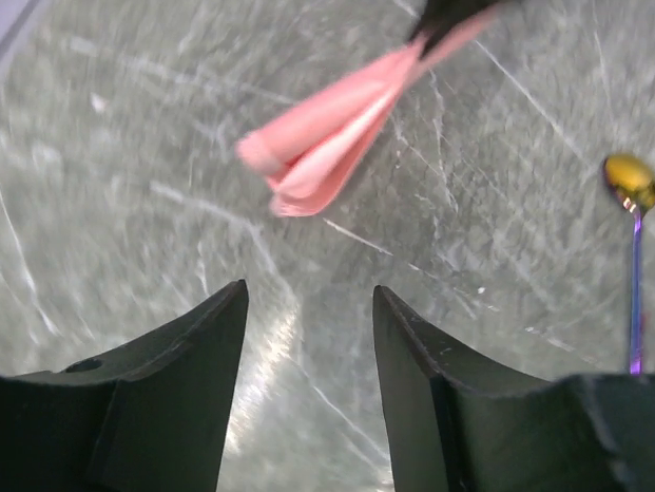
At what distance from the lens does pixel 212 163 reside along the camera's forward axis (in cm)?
34.6

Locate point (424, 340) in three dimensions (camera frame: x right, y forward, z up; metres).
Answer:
(0.022, 0.094, -0.022)

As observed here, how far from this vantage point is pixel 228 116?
35.0 centimetres

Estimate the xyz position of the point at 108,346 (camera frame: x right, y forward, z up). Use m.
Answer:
(-0.177, 0.329, -0.081)

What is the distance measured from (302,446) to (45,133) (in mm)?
338

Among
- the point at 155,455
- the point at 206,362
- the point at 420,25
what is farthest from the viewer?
the point at 420,25

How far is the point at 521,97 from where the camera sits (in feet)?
1.142

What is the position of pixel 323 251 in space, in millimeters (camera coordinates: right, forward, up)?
(-3, 336, -5)

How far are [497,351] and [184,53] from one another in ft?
1.189

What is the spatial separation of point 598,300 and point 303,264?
238 mm

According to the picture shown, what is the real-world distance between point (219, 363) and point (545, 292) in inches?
11.66

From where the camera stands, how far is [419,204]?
339 millimetres

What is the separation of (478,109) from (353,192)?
5.03 inches

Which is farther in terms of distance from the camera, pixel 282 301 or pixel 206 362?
pixel 282 301

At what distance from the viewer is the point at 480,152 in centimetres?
34.3

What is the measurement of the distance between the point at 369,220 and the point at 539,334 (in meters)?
0.162

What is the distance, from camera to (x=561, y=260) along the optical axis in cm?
33.2

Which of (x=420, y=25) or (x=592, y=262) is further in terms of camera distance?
(x=592, y=262)

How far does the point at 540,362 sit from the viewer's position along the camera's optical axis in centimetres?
32.3

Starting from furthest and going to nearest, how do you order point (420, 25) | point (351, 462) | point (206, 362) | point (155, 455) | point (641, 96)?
point (641, 96), point (351, 462), point (420, 25), point (206, 362), point (155, 455)

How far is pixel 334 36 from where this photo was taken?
14.07 inches

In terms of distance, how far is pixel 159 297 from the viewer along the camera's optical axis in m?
0.333

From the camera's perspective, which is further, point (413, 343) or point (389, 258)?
point (389, 258)
